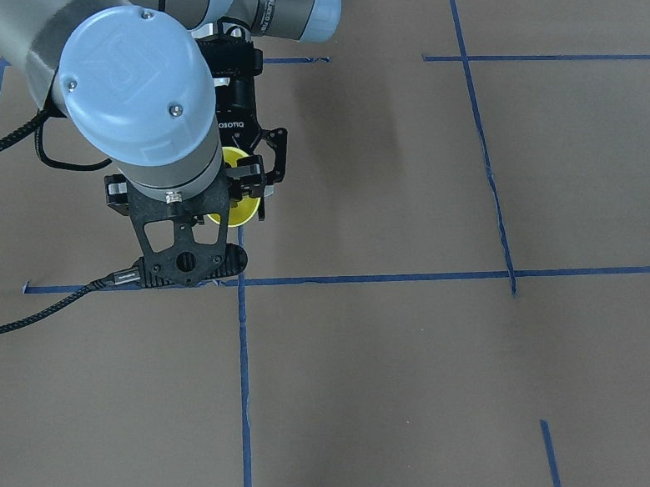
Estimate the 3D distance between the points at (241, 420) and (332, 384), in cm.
13.1
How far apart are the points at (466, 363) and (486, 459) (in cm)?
12.5
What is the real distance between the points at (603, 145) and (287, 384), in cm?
65.8
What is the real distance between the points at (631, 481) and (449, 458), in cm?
23.7
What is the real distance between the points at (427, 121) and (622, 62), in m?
0.385
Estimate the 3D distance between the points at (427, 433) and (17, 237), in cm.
64.2
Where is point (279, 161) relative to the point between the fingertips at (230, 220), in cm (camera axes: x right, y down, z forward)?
5.6, -6.7, 0.2
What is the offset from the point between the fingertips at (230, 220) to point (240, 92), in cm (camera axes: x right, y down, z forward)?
1.2, -14.4, -0.6
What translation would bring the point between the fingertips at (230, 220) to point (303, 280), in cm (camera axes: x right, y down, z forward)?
8.9, 9.0, 19.1
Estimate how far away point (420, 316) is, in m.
0.826
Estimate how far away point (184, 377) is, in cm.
77.9
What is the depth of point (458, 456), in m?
0.752
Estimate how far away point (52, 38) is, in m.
0.314
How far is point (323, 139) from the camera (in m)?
0.940
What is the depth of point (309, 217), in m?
0.885
